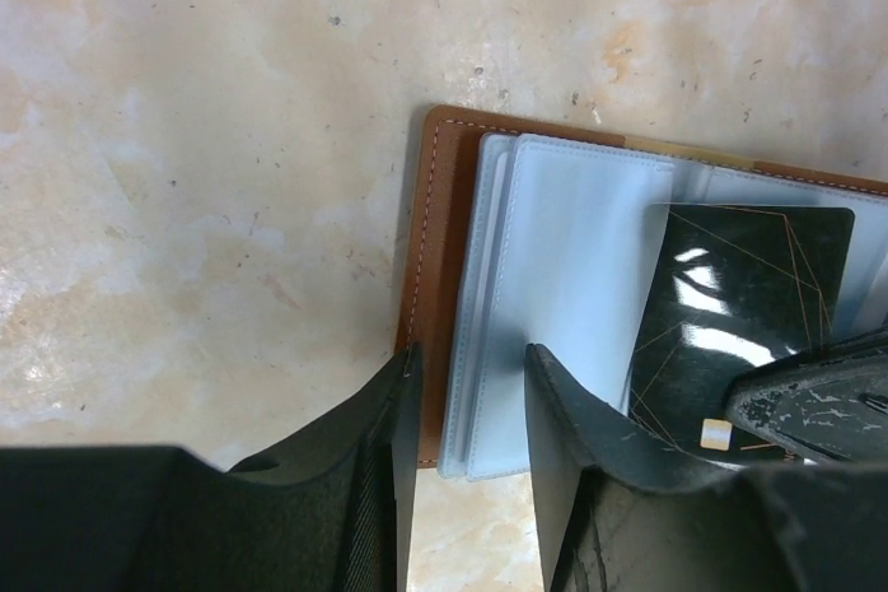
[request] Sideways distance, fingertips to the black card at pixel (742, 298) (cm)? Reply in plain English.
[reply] 7.9 centimeters to the right.
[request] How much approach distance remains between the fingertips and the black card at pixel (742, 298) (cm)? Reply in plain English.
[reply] Roughly 1.9 centimeters.
